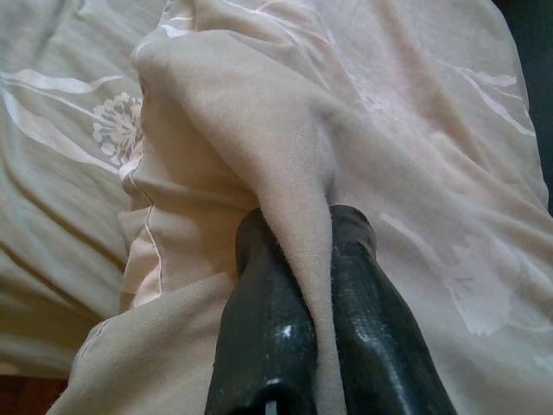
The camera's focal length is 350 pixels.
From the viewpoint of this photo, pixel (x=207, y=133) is 8.6 centimetres away.
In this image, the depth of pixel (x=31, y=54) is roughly 25.6 centimetres.
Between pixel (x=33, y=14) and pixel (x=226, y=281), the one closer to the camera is pixel (x=226, y=281).
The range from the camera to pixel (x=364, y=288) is 6.0 centimetres.
